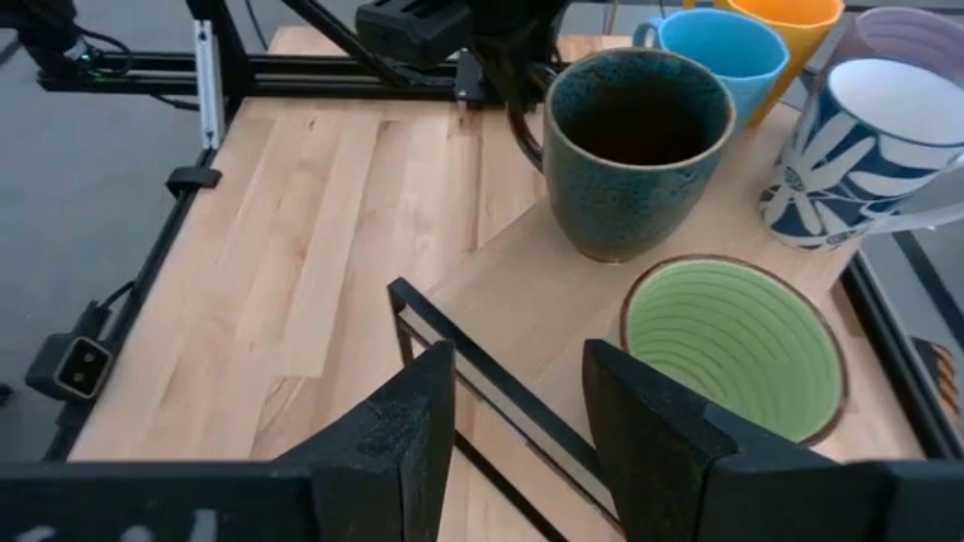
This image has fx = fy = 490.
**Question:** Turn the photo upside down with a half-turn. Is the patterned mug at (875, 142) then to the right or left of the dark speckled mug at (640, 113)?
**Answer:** left

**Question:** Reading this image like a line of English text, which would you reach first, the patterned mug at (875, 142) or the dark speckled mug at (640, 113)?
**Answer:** the dark speckled mug

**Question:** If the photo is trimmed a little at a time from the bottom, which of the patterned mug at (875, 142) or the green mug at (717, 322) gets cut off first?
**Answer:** the green mug

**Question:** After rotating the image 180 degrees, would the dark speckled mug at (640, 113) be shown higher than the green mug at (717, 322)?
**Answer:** no

